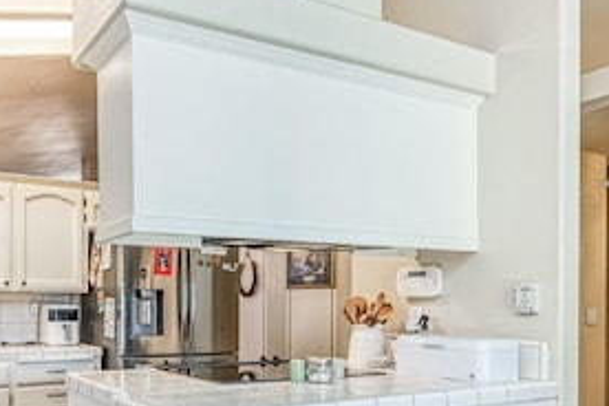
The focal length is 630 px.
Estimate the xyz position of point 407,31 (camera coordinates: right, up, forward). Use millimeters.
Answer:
(337, 598, 2532)

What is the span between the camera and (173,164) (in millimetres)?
1924

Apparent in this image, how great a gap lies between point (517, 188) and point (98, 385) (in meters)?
1.74

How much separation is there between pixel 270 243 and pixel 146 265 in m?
1.76

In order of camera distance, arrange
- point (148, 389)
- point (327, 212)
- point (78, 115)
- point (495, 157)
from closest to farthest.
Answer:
point (148, 389) < point (327, 212) < point (495, 157) < point (78, 115)

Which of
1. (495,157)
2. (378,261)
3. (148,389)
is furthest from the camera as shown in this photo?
(378,261)

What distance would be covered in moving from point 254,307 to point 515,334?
1.72m

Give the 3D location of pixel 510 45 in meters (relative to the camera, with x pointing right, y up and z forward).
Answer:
(0.75, 0.58, 2.76)

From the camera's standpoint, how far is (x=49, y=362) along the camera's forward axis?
3624 millimetres

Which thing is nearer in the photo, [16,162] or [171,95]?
[171,95]

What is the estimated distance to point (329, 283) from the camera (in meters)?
4.33

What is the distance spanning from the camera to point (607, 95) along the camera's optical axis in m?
3.78

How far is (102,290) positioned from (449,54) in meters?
2.55

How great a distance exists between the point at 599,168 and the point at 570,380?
3217 mm

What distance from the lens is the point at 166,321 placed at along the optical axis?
380 centimetres

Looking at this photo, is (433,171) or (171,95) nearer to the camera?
(171,95)

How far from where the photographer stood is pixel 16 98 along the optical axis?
12.7 feet

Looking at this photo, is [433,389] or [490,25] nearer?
[433,389]

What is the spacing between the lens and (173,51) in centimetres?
197

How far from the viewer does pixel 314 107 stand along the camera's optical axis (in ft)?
7.57

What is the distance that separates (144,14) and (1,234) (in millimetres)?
2658

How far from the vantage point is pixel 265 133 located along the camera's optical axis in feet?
7.09

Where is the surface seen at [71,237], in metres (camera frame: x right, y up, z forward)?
(-1.65, -0.23, 4.23)
